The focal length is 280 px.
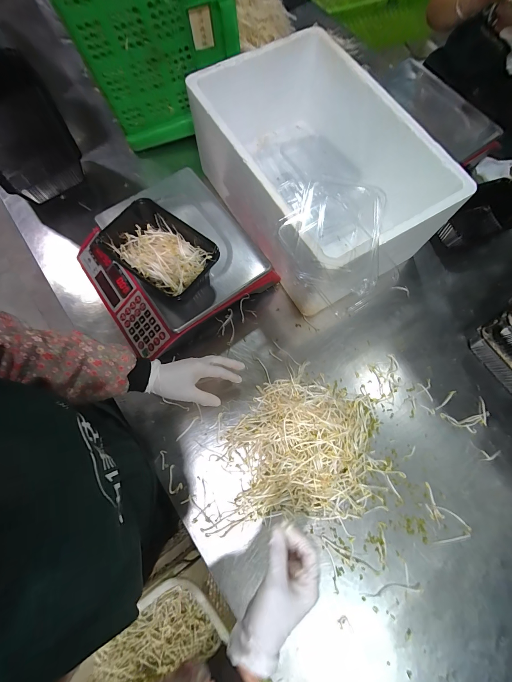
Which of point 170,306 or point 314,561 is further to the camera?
point 170,306

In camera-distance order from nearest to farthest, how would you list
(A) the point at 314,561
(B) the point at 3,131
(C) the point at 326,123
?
(A) the point at 314,561, (B) the point at 3,131, (C) the point at 326,123

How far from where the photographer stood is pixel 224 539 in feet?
1.61

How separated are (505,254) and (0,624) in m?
0.96

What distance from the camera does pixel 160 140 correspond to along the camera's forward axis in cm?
73.0

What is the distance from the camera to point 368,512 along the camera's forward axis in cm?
50.2

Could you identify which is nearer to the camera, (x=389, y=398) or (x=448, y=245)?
(x=389, y=398)

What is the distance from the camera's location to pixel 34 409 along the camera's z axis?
0.27 m

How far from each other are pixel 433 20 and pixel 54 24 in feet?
3.72

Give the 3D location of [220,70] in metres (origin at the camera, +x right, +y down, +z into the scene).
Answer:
(-0.069, -0.524, 0.544)

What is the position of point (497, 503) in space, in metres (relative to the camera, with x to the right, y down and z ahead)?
(0.431, 0.290, 0.500)

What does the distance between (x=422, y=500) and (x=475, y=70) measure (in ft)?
3.36

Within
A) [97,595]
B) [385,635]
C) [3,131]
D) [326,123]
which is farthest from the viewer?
[326,123]

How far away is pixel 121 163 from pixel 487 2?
900 mm

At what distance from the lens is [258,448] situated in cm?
51.7

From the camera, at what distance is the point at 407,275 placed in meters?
0.65

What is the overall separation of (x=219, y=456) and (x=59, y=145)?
29.25 inches

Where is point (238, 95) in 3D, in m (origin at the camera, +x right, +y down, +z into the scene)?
(-0.037, -0.532, 0.606)

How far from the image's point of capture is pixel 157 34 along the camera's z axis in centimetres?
54.6

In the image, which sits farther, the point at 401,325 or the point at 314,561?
the point at 401,325

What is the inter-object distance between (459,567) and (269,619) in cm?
40.0

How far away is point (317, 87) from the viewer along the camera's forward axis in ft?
2.07

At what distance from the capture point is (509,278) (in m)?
0.65
